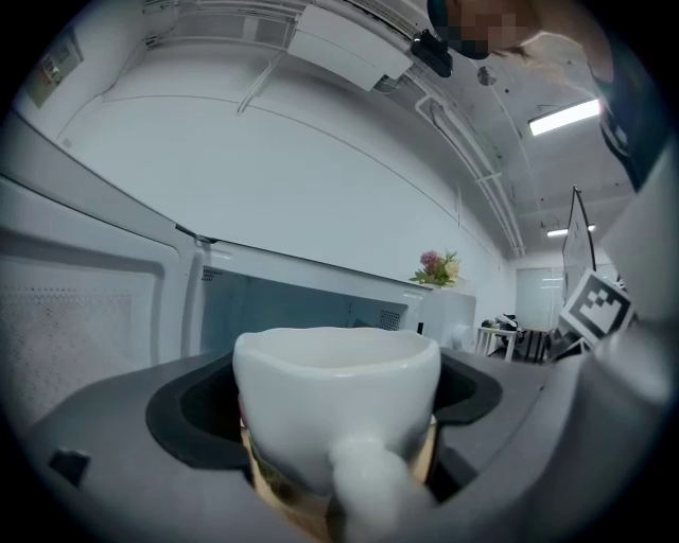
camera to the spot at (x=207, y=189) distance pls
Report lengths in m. 0.689
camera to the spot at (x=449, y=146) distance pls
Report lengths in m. 1.753
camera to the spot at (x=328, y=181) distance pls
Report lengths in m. 1.029
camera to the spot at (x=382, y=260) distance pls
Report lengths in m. 1.198
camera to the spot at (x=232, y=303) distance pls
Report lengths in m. 0.344
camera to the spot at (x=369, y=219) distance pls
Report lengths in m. 1.168
